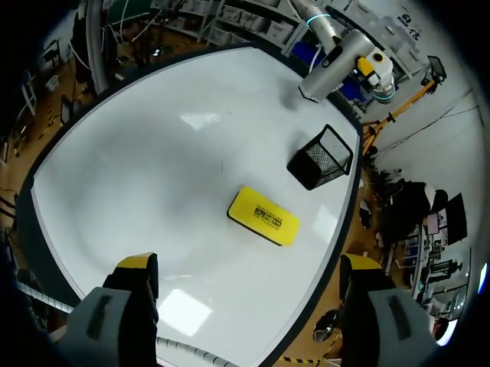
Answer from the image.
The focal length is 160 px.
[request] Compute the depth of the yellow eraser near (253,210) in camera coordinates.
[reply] Looks like 22.2cm.
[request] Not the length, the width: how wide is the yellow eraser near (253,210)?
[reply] Around 5.0cm across.
